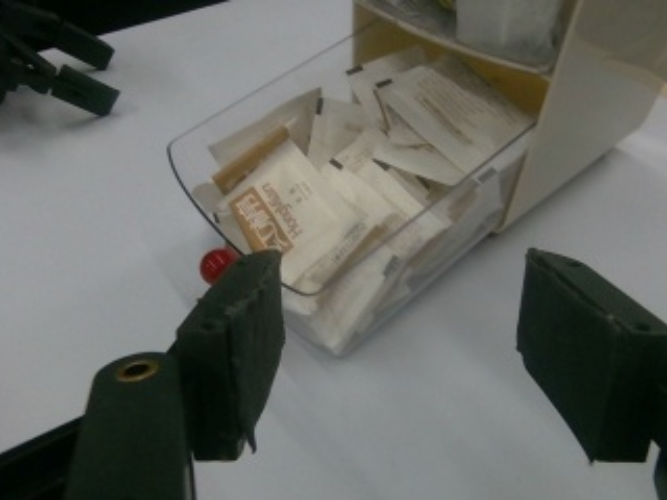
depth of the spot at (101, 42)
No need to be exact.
40 cm
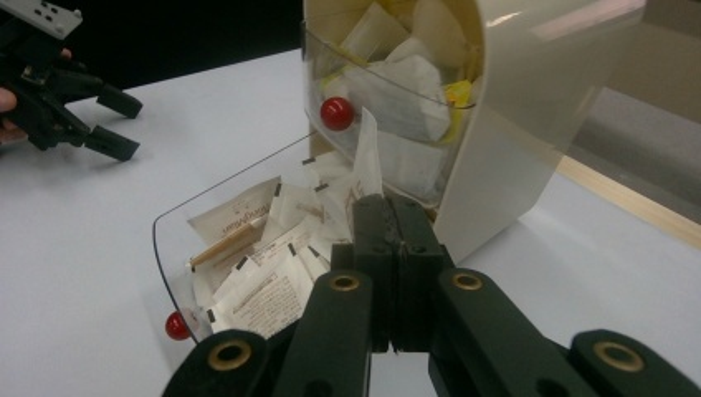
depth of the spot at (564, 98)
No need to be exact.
20 cm
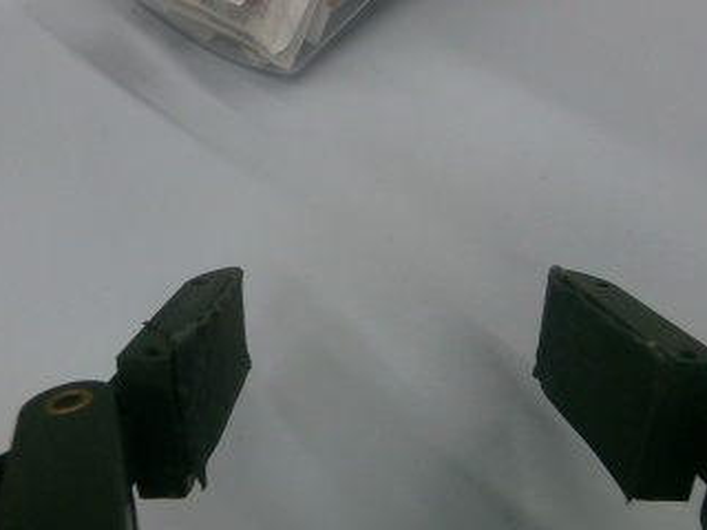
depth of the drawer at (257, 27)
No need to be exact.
15 cm
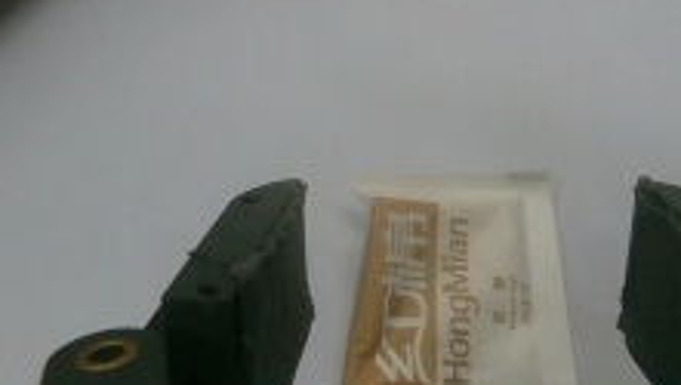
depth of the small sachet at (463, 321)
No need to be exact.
14 cm
